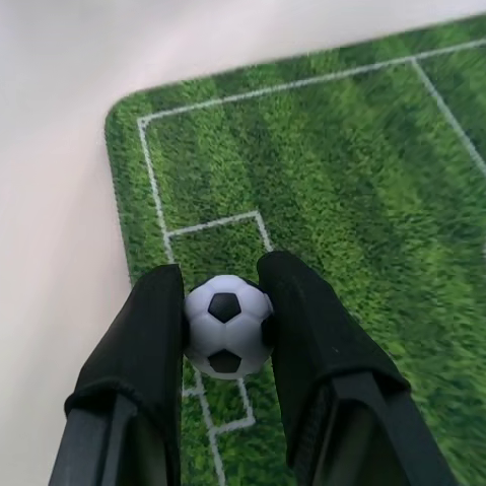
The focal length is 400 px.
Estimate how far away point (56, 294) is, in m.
0.13
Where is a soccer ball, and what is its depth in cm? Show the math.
Pixel: (228, 325)
Edge pixels: (227, 378), (229, 275)
Size in pixels = sqrt((229 - 227)^2 + (378 - 275)^2) = 103 px
Actual size ≈ 2.2 cm
Depth = focal length * actual size / size in pixels = 400 * 2.2 / 103 = 8.5 cm
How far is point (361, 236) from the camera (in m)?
0.13
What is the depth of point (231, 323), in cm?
8.1
